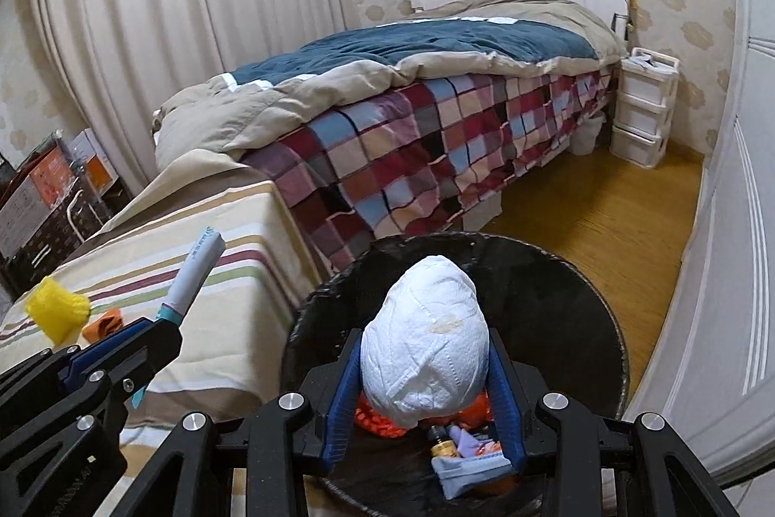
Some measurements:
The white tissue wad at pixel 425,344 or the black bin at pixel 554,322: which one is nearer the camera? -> The white tissue wad
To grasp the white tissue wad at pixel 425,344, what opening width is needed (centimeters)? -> 4 centimeters
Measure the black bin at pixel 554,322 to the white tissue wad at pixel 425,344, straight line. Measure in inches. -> 9 inches
